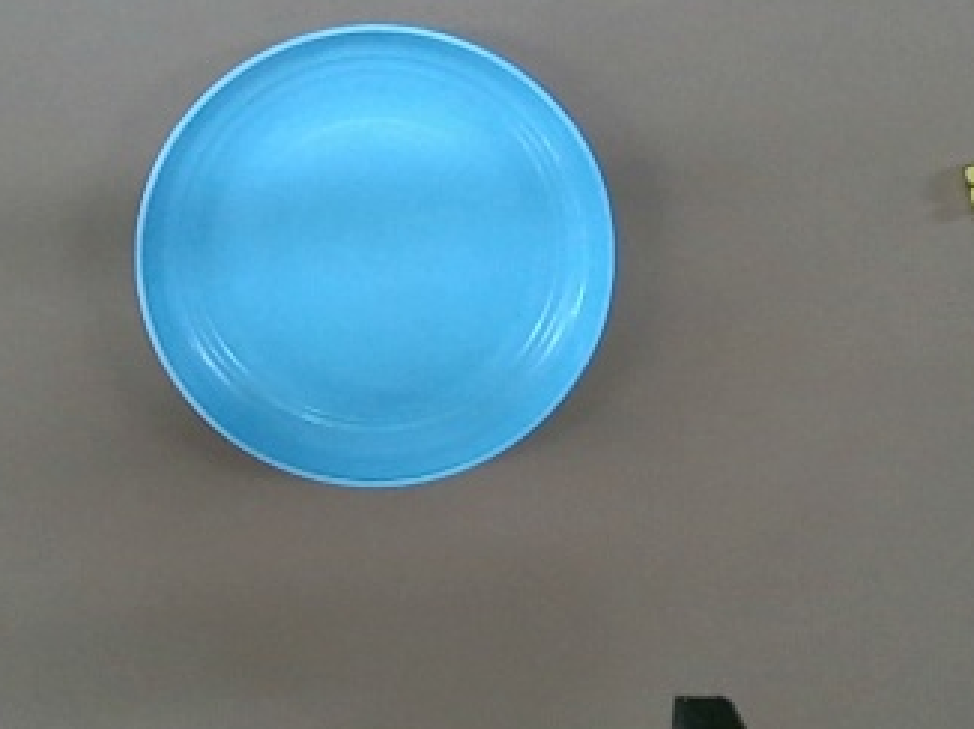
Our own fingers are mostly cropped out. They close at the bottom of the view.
The gripper tips — how far from the blue plate at pixel column 380, row 240? Reply in plain English. Around 33.8 cm, I'd say.
